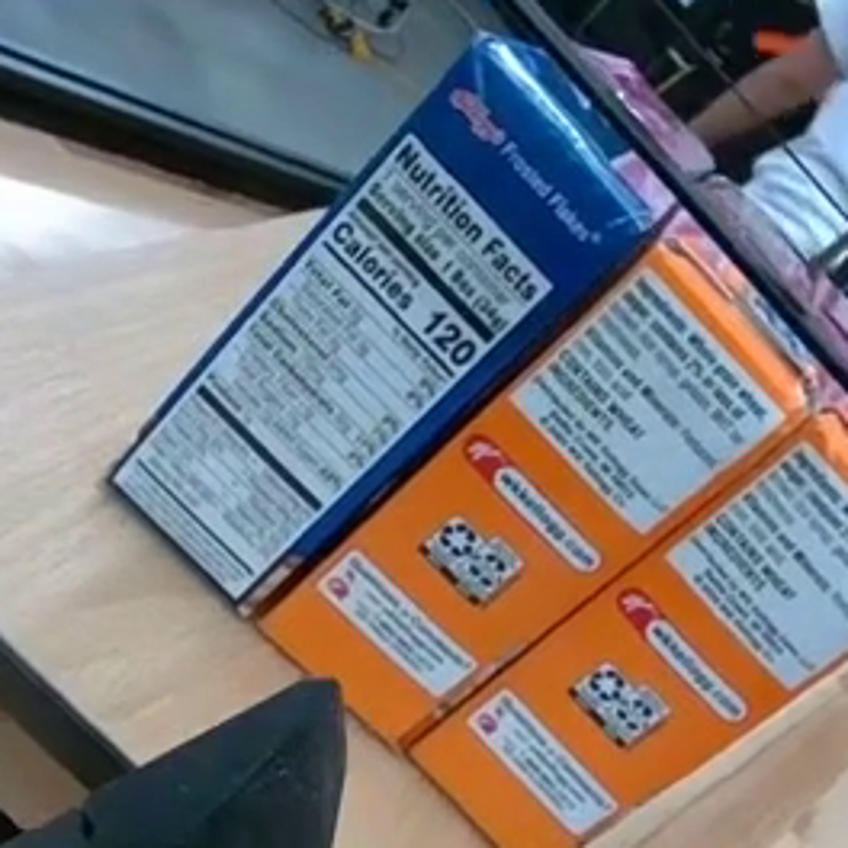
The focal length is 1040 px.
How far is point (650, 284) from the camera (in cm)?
17.2
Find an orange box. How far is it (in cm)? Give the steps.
Position in the image: (666, 390)
Opposite edges: (473, 422), (617, 573)
Size in the image = √((617 − 473)² + (573 − 422)²) = 209 px
Physical size ≈ 3.9 cm
Distance = focal length × physical size / size in the image = 1040 × 3.9 / 209 = 19.4 cm
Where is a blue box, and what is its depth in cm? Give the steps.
Position in the image: (486, 223)
Opposite edges: (300, 245), (475, 406)
Size in the image = √((475 − 300)² + (406 − 245)²) = 238 px
Physical size ≈ 4.2 cm
Distance = focal length × physical size / size in the image = 1040 × 4.2 / 238 = 18.4 cm
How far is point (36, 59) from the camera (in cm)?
38.6
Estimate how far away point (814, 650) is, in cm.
19.8
